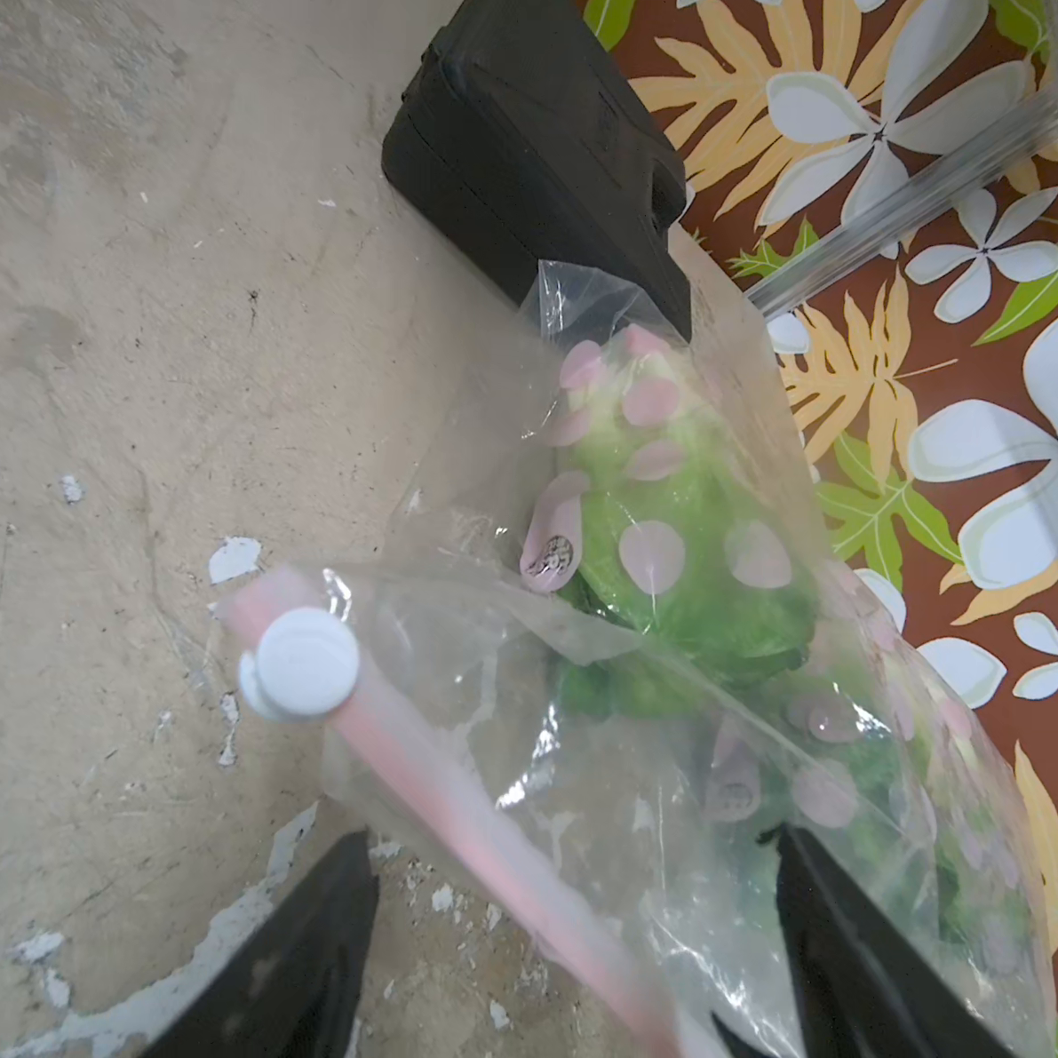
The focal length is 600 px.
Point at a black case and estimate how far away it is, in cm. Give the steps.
Pixel: (536, 159)
Edges: (430, 43), (686, 286)
Span in pixels = sqrt((686 - 430)^2 + (286 - 43)^2) = 353 px
True span ≈ 18.2 cm
Depth = focal length * true span / span in pixels = 600 * 18.2 / 353 = 30.9 cm
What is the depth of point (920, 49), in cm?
56.0
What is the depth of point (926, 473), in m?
0.633
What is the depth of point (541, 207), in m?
0.300
